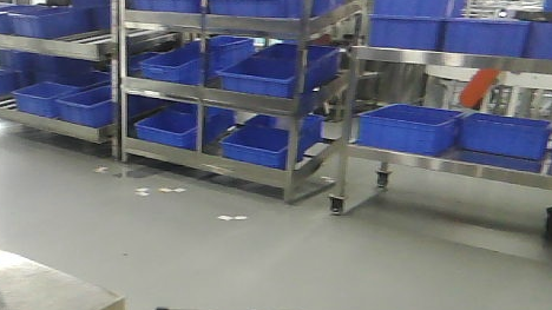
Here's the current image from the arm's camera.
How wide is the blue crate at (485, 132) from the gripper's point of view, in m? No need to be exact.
My estimate is 0.19 meters.
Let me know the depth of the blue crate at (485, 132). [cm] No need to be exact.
It's roughly 287 centimeters from the lens.
